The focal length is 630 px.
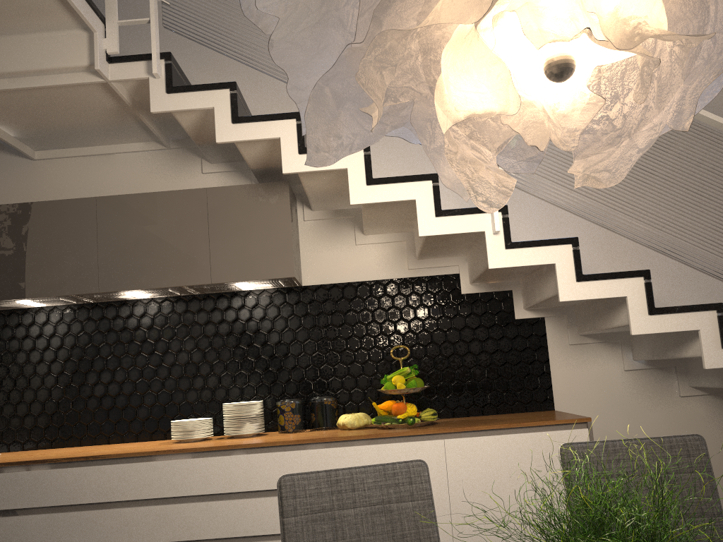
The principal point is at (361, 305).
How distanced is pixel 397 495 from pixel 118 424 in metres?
2.39

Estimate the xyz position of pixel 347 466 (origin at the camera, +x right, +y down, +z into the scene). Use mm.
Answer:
(-68, 759, 2952)

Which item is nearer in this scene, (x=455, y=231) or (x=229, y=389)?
(x=455, y=231)

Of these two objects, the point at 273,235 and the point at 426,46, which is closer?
the point at 426,46

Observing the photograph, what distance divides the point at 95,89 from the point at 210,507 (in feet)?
6.89

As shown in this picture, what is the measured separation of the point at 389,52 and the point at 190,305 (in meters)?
2.78

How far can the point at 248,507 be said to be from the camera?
2.94 meters

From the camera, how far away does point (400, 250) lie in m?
3.68

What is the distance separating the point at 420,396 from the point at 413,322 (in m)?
0.42

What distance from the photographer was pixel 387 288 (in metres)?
3.64

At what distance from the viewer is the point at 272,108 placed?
380 cm

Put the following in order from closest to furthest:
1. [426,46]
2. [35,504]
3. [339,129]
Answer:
[426,46], [339,129], [35,504]

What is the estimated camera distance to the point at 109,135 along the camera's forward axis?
11.9ft

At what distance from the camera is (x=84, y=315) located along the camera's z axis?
12.0 ft

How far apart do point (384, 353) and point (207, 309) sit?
106cm

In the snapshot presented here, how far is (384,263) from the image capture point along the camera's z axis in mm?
3675

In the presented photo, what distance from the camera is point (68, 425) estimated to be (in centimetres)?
359

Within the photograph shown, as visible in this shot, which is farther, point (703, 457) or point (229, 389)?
point (229, 389)

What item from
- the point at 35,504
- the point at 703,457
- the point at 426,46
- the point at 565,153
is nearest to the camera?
the point at 426,46

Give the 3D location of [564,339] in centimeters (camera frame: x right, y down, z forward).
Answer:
(117, 19, 360)

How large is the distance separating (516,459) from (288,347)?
4.65 feet

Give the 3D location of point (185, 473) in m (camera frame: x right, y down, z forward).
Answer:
(-0.84, 0.80, 2.96)

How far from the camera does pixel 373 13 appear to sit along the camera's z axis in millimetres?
1022
